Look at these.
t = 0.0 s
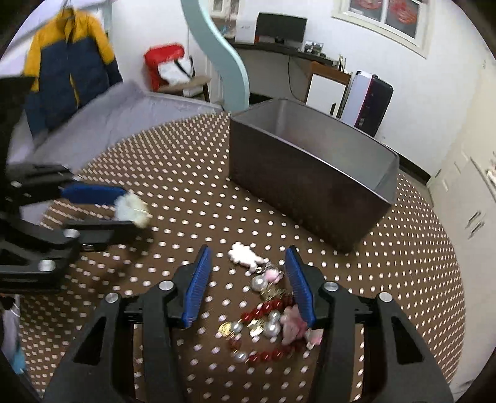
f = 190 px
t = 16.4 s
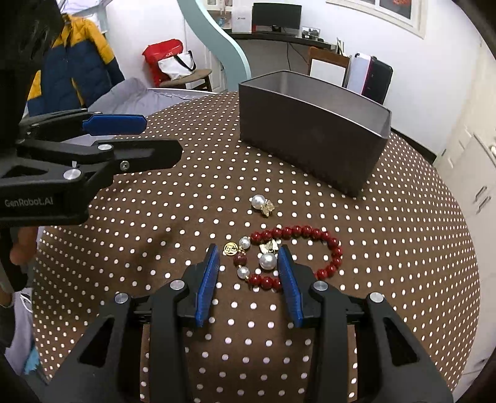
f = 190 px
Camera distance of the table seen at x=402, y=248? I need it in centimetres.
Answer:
12.3
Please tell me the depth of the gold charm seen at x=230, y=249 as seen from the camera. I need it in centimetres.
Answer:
12.6
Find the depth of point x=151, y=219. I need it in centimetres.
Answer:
13.9
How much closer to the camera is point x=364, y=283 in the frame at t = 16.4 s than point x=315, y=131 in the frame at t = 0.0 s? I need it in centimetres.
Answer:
8.3
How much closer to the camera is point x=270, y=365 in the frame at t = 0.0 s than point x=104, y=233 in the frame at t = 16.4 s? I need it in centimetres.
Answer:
4.1
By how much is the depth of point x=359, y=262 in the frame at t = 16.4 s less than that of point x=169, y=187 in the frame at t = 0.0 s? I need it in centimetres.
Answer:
5.7
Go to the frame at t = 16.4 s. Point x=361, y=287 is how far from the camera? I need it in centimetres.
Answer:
10.7
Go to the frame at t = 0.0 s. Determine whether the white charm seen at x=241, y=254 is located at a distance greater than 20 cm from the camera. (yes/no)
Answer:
no
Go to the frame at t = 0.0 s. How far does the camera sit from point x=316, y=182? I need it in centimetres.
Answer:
12.5
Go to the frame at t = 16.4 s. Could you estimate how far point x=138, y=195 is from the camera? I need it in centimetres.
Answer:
15.4
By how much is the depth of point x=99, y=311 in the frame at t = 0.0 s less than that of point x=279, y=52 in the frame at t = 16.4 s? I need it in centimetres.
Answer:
152.4
